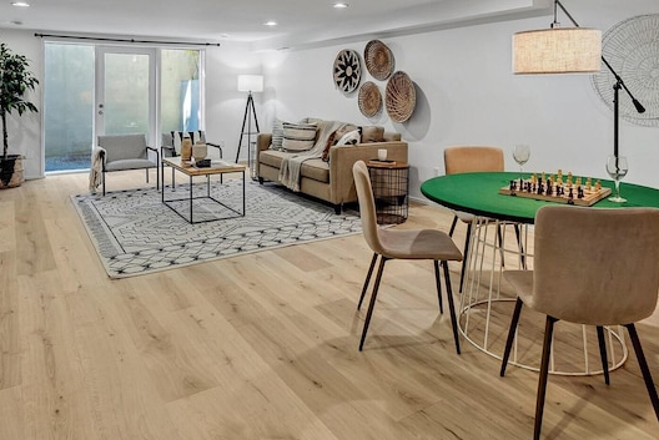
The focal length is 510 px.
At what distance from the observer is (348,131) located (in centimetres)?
621

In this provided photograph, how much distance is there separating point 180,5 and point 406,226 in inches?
125

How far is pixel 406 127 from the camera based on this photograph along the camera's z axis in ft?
19.7

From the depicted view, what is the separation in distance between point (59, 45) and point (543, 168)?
6.71 m

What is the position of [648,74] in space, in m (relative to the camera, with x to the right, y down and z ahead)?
(2.32, -1.07, 3.83)

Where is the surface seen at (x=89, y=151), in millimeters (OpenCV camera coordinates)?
(-3701, -1057, 7732)

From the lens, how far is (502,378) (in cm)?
231

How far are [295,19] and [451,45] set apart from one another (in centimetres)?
187

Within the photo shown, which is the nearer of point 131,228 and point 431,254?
point 431,254

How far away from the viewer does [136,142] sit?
6.52 m

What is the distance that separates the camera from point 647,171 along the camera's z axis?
13.0 ft

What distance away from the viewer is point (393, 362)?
2434mm

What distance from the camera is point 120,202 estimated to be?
5.57 metres

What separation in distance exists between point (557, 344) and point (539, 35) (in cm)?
151

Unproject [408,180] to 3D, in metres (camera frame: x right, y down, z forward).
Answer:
(0.92, -0.47, 6.02)

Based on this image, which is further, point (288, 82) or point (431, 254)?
point (288, 82)

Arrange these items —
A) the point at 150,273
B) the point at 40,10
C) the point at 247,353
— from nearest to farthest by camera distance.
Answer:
the point at 247,353 → the point at 150,273 → the point at 40,10

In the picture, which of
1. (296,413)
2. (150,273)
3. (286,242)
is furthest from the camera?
(286,242)

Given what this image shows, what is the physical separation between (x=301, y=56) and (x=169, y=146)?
8.50ft

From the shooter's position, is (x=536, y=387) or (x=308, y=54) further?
(x=308, y=54)

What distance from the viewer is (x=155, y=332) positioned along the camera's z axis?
8.70ft

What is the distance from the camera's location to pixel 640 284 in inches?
70.8

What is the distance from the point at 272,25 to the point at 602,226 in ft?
18.7
